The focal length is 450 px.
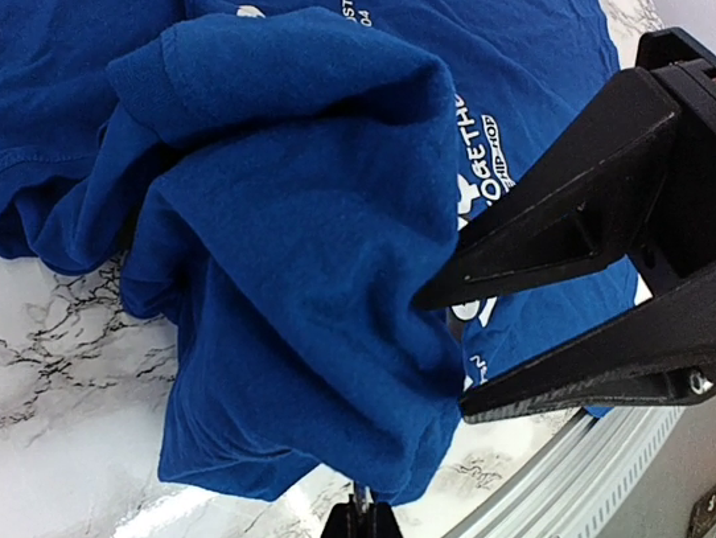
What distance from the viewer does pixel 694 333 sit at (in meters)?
0.07

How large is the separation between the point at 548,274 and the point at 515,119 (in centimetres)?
20.1

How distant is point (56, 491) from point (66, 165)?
5.34 inches

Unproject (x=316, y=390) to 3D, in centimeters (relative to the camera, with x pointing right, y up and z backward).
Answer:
(-0.8, -2.2, -7.9)

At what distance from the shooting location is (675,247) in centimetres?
10.4

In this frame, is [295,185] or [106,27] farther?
[106,27]

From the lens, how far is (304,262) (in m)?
0.08

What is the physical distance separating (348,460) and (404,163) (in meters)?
0.06

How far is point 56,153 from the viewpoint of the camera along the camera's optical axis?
0.15 metres

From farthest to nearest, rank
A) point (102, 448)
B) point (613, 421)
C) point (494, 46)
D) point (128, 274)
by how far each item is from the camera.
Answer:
point (613, 421) → point (494, 46) → point (102, 448) → point (128, 274)

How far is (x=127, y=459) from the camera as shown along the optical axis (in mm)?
161

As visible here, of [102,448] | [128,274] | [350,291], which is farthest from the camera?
[102,448]

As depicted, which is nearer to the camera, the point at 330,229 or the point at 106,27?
the point at 330,229

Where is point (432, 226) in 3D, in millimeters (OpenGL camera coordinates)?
(14, 8, -82)

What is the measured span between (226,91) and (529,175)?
7.0cm

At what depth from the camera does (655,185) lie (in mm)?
99

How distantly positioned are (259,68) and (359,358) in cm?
6.4

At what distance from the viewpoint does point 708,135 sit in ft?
0.24

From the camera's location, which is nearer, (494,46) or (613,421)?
(494,46)

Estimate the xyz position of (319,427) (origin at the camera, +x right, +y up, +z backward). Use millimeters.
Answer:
(-7, -29, -77)

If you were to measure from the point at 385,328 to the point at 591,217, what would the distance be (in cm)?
6.8

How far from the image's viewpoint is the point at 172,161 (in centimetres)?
11.3

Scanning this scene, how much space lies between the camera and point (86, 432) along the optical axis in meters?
0.15
